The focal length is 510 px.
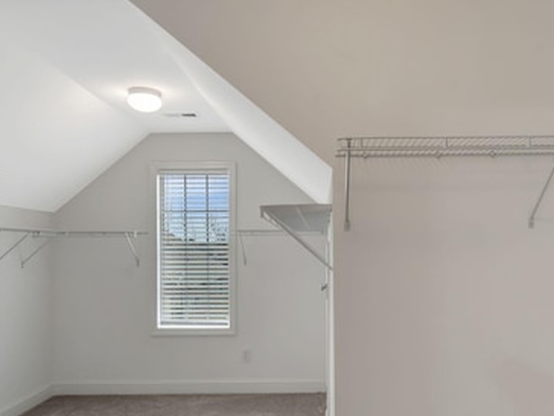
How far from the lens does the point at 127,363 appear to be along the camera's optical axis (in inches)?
189

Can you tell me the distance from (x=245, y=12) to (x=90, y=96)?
186 cm

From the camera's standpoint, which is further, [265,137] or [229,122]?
[229,122]

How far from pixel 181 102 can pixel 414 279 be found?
7.82 feet

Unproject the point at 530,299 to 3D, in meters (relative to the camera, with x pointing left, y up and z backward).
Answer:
(-1.07, -0.38, -2.03)

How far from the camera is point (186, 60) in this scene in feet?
8.22

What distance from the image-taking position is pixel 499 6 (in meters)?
2.14

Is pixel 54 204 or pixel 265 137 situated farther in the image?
pixel 54 204

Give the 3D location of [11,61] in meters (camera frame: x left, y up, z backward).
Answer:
(1.39, 0.76, -2.96)

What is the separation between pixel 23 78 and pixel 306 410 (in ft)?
10.1

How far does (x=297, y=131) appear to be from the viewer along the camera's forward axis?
2.19 metres

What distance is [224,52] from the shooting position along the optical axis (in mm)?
2240

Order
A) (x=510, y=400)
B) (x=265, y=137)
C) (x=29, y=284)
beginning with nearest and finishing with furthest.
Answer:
1. (x=510, y=400)
2. (x=265, y=137)
3. (x=29, y=284)

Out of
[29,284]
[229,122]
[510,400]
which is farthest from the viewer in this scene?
[29,284]

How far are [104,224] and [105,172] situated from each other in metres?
0.48

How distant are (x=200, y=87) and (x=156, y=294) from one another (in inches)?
96.3

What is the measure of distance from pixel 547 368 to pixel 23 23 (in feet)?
9.28

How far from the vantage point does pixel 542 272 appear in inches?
80.0

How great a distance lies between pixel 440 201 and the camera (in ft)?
6.87

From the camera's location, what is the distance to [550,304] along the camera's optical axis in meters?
2.02

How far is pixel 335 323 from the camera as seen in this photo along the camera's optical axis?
6.92 feet

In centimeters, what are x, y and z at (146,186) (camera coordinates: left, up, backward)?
(119, 18, -495)

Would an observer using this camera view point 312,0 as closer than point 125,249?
Yes
